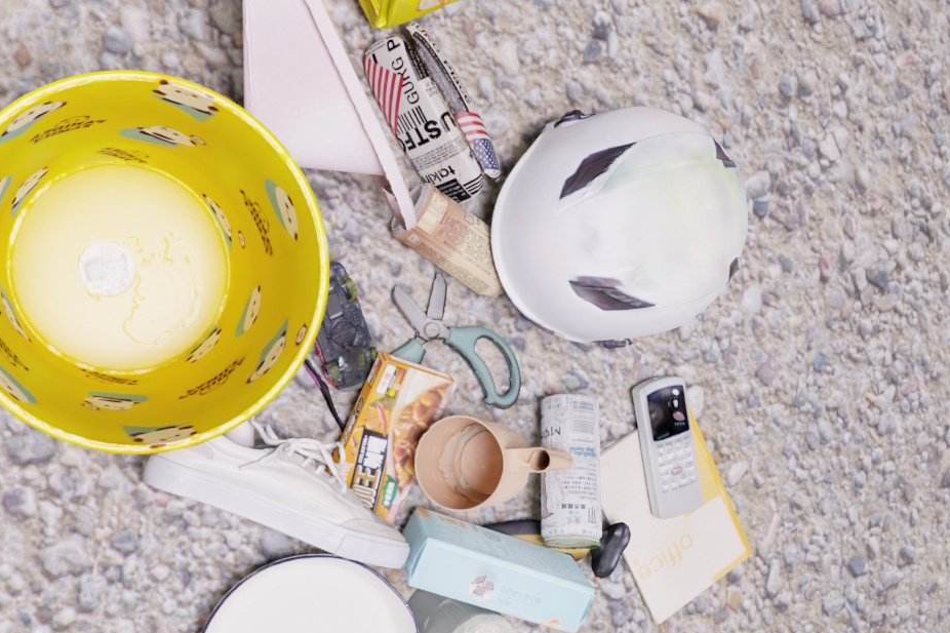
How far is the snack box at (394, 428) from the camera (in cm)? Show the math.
Opposite edges: (423, 365), (363, 505)
Actual size ≈ 14.0 cm
Size in pixels = √((423 - 363)² + (505 - 365)²) = 152 px
Focal length ≈ 940 px
Distance = focal length · actual size / size in pixels = 940 · 14.0 / 152 = 86.6 cm
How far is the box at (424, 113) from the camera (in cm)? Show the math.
Opposite edges: (386, 37), (476, 195)
Actual size ≈ 16.6 cm
Size in pixels = √((476 - 386)² + (195 - 37)²) = 182 px
Distance = focal length · actual size / size in pixels = 940 · 16.6 / 182 = 85.7 cm
